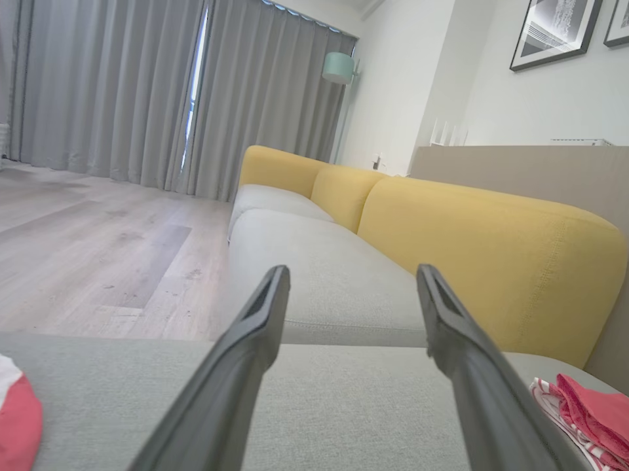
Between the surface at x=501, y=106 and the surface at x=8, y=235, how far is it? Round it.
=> 2.4 metres.
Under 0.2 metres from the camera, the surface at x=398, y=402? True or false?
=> False.
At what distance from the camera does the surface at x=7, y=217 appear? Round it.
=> 1.7 metres.
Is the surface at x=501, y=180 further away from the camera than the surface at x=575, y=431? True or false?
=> True.
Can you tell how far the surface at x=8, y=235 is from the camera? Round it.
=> 1.5 metres.
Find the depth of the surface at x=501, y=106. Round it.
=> 1.6 metres.
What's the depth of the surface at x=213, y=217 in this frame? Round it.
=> 2.7 metres.
